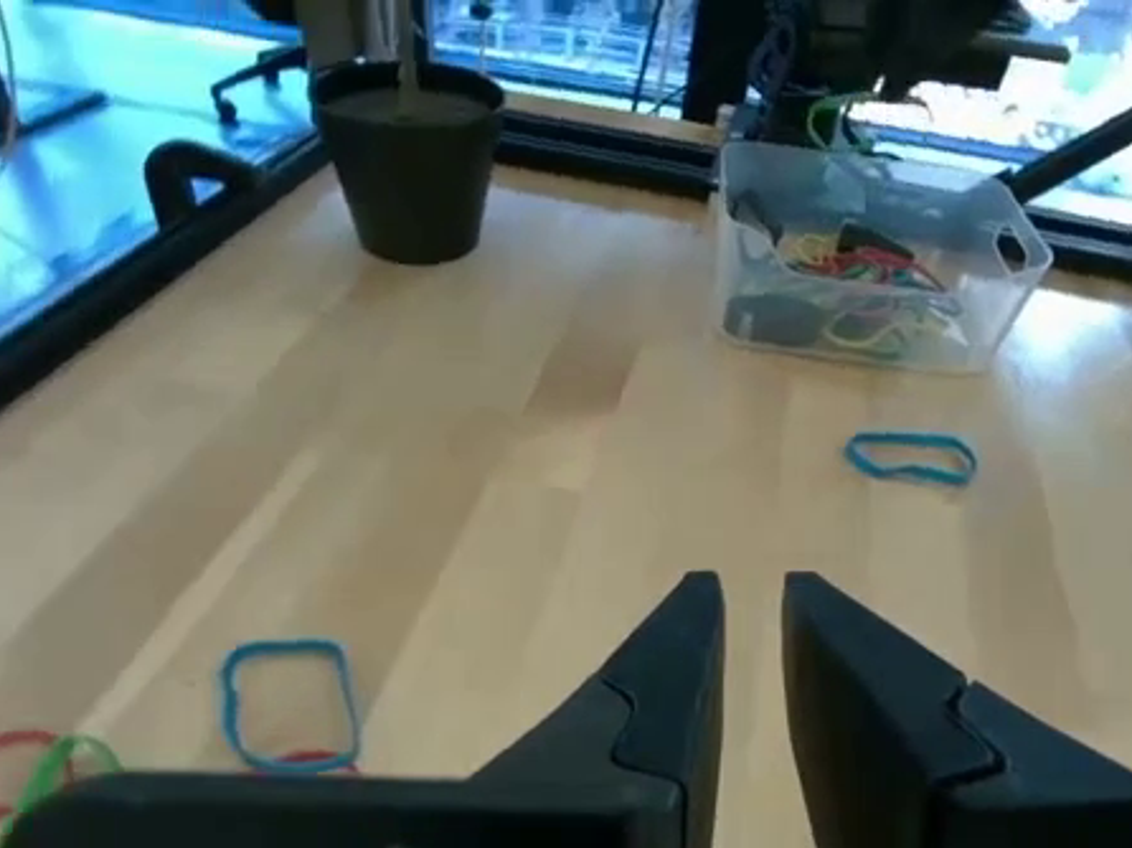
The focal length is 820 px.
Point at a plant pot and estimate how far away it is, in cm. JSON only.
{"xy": [414, 156], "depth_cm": 49.1}
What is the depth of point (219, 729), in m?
0.295
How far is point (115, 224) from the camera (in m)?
2.271
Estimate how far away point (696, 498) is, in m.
0.414
